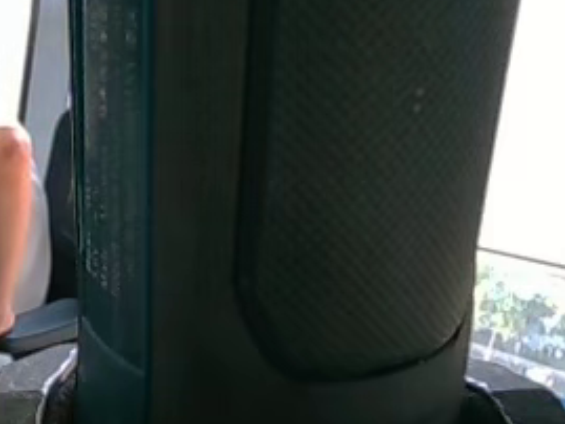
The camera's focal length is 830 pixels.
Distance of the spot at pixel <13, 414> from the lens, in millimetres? approx. 70 mm
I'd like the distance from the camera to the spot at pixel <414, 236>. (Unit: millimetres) approx. 64 mm
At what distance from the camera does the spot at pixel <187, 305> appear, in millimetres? approx. 62 mm
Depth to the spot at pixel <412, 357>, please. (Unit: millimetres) approx. 68 mm
